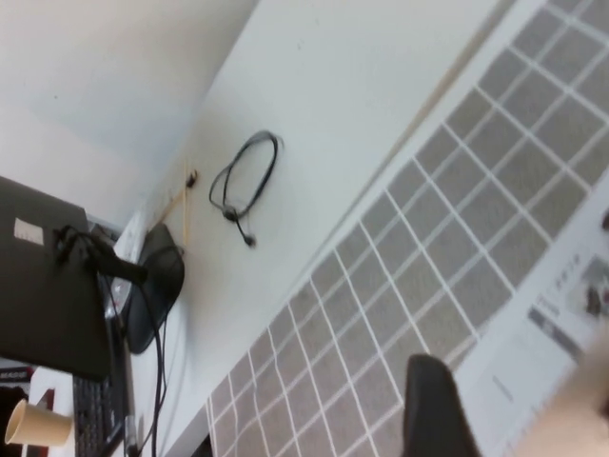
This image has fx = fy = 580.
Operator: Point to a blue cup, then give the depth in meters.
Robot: not in view
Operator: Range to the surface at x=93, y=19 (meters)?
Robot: 1.177 metres
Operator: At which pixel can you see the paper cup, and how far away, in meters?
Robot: x=33, y=424, 0.944 metres
